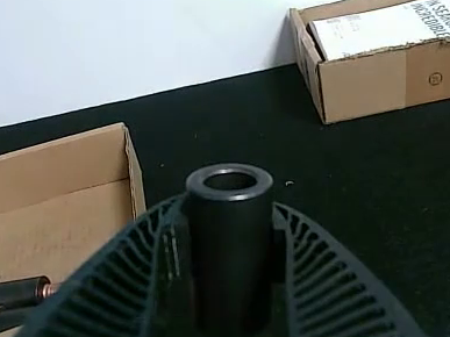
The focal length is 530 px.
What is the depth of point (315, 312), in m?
0.094
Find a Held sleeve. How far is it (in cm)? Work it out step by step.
Pixel: (228, 260)
Endpoints: (192, 251), (271, 251)
Span in the image = 271 - 192 = 79 px
Actual span: about 1.9 cm
Depth = focal length * actual span / span in the image = 530 * 1.9 / 79 = 12.7 cm
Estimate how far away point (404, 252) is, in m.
0.281
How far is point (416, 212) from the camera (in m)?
0.304
